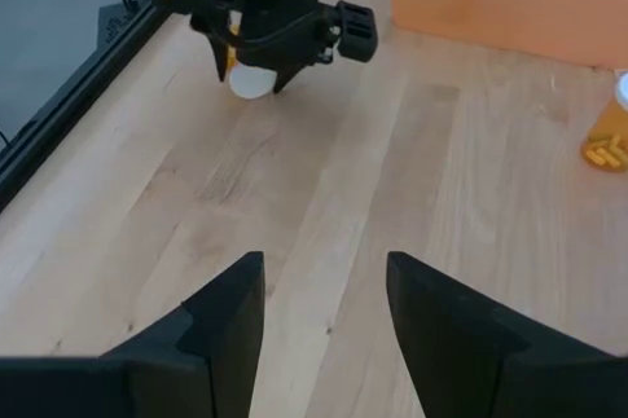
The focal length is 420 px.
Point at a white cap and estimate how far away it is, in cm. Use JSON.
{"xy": [250, 79], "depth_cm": 38.9}
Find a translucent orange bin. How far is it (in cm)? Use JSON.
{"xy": [584, 13], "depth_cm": 35.5}
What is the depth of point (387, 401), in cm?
25.0
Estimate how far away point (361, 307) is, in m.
0.284
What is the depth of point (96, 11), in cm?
207.5
